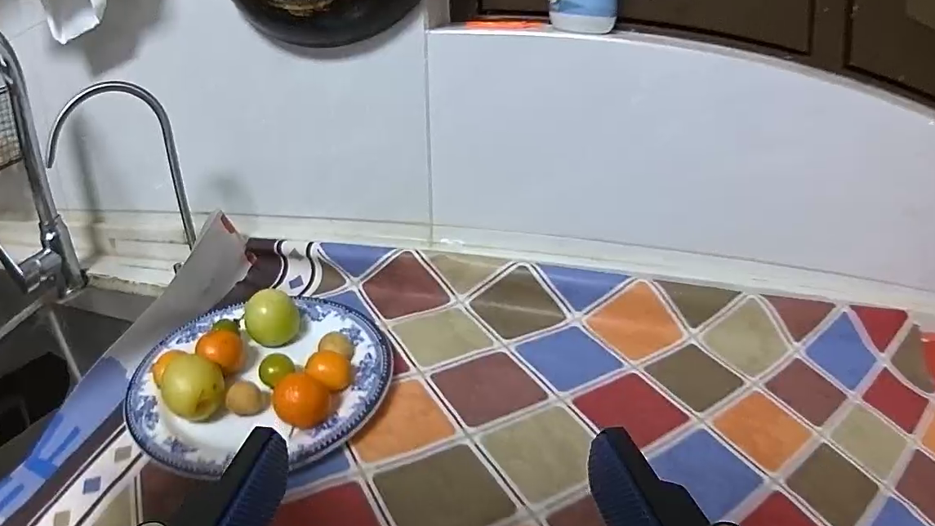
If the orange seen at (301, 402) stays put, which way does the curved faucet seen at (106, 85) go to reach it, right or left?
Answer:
Right
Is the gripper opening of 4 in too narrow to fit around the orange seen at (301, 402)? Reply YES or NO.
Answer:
NO
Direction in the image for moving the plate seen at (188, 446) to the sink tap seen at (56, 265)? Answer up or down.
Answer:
Up
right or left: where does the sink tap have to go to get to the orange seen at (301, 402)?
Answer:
Right
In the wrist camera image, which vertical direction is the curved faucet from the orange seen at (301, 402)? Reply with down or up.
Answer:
Up
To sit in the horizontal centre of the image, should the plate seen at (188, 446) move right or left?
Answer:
Right
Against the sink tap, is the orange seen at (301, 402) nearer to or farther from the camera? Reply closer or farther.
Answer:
Closer
